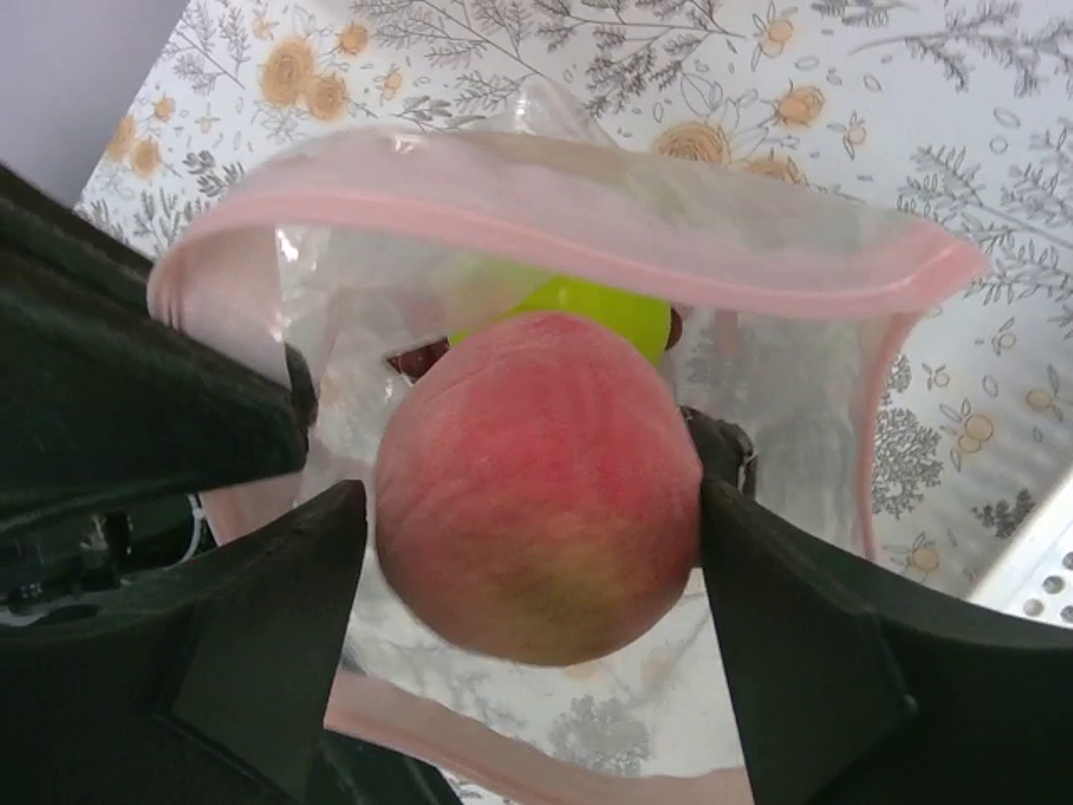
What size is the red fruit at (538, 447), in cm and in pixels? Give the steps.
Actual span ~ 6.9 cm
Edges: (538, 312), (538, 664)
Span in the image = 664 - 312 = 352 px
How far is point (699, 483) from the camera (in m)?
0.137
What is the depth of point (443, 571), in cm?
11.9
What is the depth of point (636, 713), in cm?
32.8
